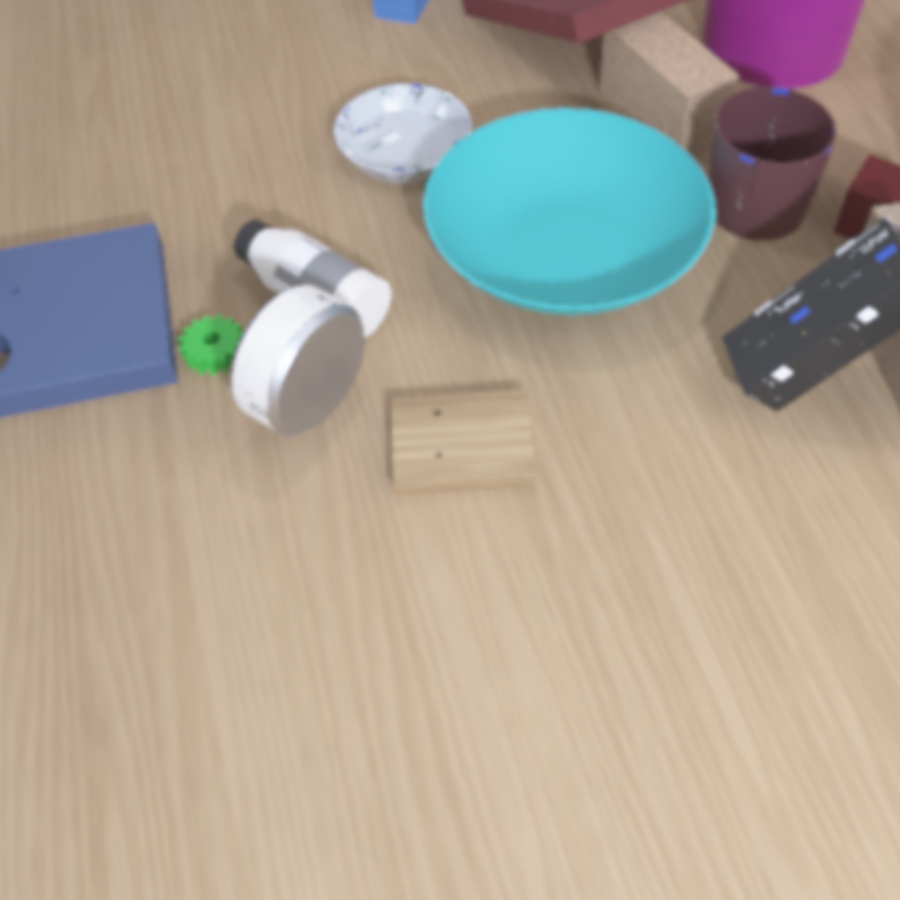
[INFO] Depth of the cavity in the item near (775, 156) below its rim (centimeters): 6.7
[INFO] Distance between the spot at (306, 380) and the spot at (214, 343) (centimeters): 11.3
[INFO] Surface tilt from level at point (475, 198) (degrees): 36
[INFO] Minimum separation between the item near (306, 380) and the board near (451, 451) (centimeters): 2.7
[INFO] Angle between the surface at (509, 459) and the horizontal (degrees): 0
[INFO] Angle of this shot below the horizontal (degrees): 55
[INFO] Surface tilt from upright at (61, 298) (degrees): 90
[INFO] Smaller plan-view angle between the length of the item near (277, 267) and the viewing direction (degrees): 47
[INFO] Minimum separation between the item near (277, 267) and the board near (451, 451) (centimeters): 5.6
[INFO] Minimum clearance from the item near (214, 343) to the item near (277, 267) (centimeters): 3.2
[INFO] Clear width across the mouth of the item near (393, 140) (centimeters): 9.6
